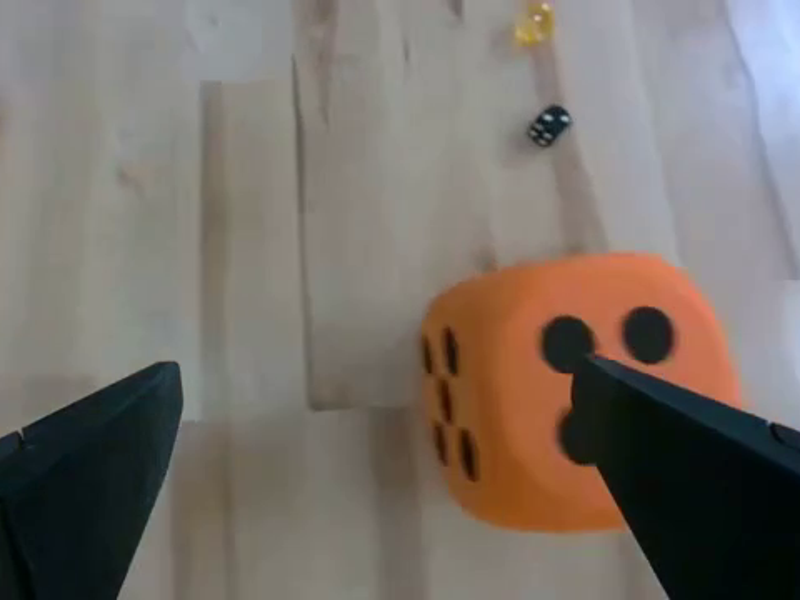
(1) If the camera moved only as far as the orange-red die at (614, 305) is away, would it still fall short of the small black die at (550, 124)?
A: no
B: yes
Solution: B
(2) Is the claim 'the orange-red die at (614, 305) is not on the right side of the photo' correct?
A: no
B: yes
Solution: A
